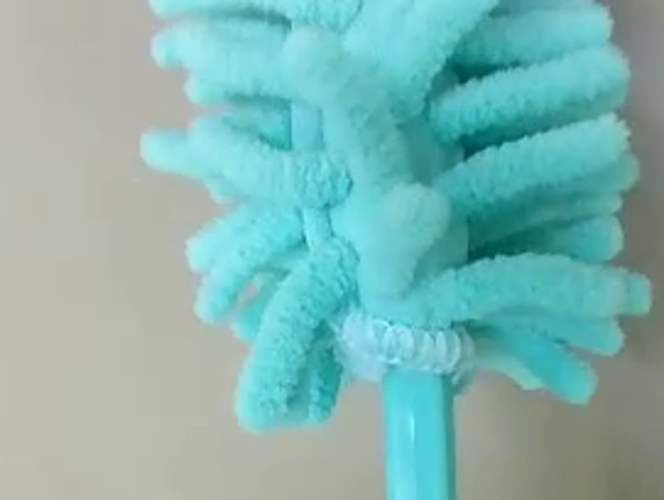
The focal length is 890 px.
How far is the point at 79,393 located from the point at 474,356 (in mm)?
191

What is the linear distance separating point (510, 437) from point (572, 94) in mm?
140

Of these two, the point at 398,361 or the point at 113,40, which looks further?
the point at 113,40

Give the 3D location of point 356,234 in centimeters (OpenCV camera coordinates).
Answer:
(0.3, -0.2, 11.0)

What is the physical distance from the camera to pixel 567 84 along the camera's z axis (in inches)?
4.29

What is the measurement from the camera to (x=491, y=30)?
112 mm

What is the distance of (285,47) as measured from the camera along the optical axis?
4.48 inches

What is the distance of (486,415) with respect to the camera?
0.757 ft

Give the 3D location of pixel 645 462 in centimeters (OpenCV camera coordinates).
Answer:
(8.2, 5.4, 21.7)

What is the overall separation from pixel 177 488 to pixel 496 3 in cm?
19.6

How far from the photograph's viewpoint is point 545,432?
22.6 cm

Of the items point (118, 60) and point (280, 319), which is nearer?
point (280, 319)

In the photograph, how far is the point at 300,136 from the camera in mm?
117

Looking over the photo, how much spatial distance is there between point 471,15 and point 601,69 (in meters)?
0.018

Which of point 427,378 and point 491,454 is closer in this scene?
point 427,378

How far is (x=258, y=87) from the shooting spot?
0.117 meters

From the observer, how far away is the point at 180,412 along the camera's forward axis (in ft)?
0.859

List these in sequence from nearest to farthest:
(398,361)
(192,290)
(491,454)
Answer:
(398,361)
(491,454)
(192,290)

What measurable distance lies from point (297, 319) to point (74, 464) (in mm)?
189

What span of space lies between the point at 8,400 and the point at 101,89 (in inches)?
4.22

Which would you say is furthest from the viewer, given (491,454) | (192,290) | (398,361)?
(192,290)

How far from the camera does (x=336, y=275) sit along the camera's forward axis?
4.46 inches

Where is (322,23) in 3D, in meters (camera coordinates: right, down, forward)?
(-0.002, -0.030, 0.115)
